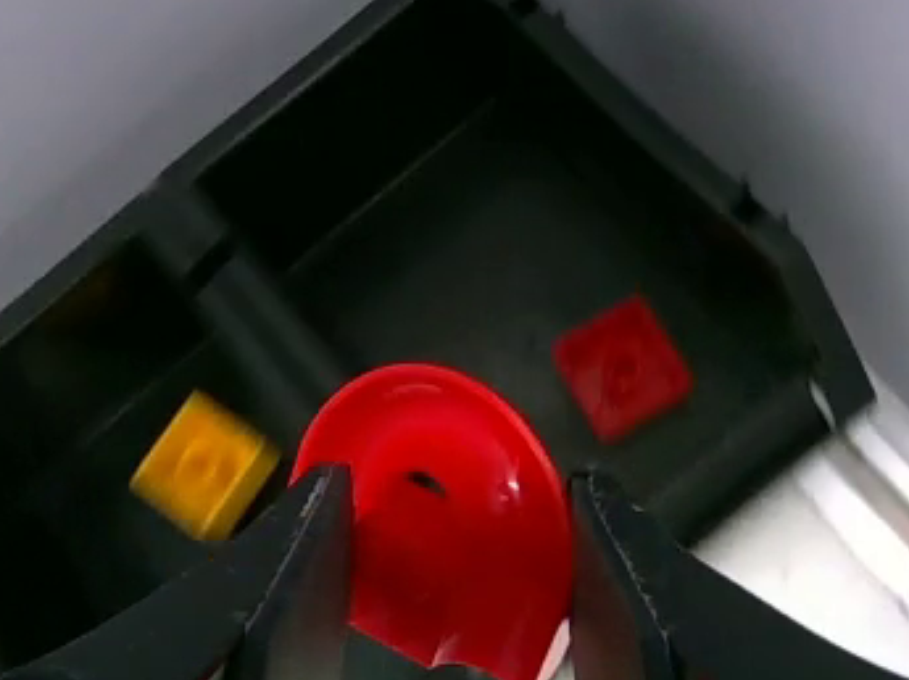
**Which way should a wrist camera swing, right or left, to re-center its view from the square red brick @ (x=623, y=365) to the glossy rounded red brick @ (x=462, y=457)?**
left

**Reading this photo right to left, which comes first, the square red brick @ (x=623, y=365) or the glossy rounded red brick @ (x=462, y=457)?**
the square red brick

